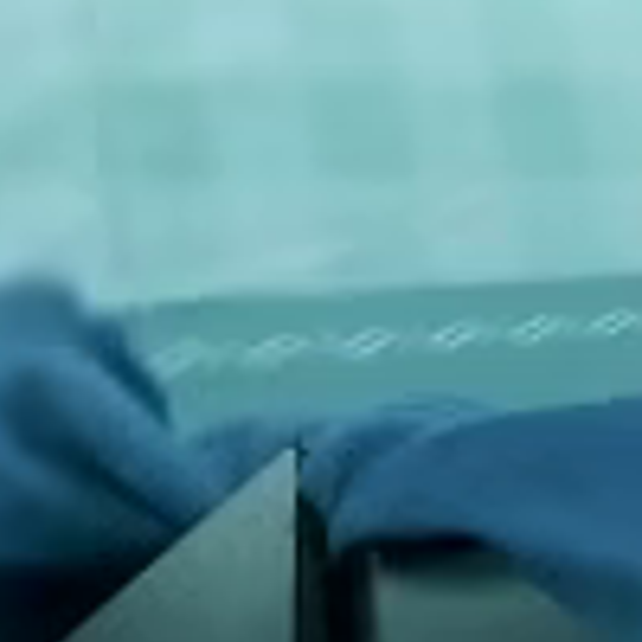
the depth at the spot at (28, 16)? Its depth is about 48.6 centimetres.
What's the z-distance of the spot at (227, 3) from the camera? About 51.9 centimetres.
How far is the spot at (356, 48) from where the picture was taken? Maybe 53.8 centimetres.
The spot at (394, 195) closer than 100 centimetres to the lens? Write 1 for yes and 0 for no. 1
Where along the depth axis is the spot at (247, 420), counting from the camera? Roughly 48.7 centimetres.
